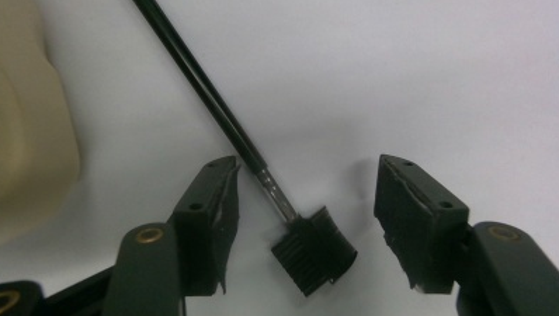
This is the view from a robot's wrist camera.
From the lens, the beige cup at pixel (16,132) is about 67 millimetres away.
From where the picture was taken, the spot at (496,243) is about 59 millimetres away.
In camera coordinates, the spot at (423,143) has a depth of 113 millimetres.
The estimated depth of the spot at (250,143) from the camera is 103 millimetres.
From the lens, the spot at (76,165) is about 92 millimetres away.
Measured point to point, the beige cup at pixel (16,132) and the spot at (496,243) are 103 millimetres apart.
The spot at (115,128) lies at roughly 97 millimetres from the camera.
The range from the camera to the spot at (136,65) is 95 millimetres.
